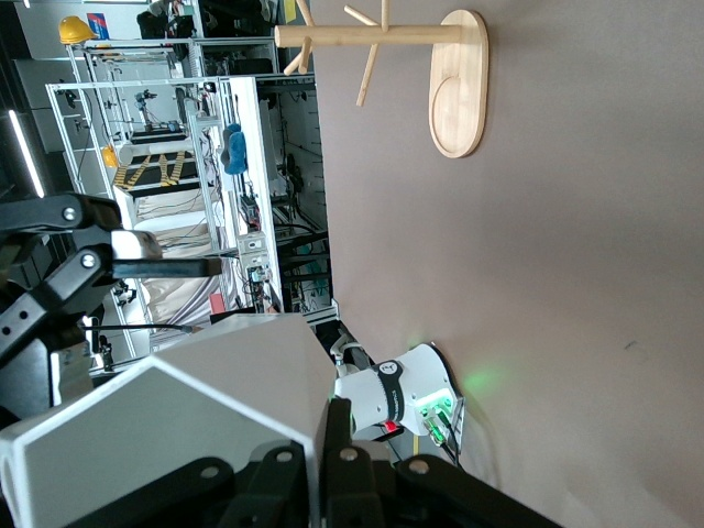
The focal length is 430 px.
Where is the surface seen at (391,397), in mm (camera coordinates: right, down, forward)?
(76, 278, 896)

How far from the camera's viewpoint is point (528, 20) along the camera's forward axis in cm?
55.3

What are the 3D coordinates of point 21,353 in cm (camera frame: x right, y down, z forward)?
(-21.4, 5.6, 27.1)

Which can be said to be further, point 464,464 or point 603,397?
point 464,464

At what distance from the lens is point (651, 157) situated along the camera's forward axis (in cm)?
44.6

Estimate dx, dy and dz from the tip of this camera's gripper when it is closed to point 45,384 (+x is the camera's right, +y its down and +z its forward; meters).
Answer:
(-0.189, 0.017, 0.109)

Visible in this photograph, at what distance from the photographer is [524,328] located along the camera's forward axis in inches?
27.04

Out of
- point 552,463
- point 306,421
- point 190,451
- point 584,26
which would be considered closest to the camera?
point 306,421

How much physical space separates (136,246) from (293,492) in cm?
24.7

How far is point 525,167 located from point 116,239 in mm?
536

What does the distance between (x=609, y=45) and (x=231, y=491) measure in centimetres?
55.9

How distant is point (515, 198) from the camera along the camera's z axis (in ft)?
2.117

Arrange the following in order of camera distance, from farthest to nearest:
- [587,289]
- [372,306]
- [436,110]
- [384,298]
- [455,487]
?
[372,306] > [384,298] > [436,110] > [587,289] > [455,487]

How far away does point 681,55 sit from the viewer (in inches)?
15.85

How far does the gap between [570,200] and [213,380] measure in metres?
0.546

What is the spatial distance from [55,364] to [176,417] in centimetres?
17.6

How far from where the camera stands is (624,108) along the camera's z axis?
18.21 inches

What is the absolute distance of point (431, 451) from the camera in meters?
1.114

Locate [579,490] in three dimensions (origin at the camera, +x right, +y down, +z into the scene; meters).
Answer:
(0.343, 0.343, 0.644)

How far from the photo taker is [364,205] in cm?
118.6

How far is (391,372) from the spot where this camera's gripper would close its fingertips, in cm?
78.4

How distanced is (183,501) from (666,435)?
586mm

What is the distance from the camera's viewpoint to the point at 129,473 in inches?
5.74

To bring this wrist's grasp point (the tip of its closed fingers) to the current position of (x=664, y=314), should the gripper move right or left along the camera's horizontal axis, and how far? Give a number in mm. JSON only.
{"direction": "right", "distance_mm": 354}

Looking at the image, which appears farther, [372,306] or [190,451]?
[372,306]

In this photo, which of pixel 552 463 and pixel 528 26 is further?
pixel 552 463

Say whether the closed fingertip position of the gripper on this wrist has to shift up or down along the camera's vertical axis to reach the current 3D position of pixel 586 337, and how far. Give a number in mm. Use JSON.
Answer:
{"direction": "down", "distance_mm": 37}
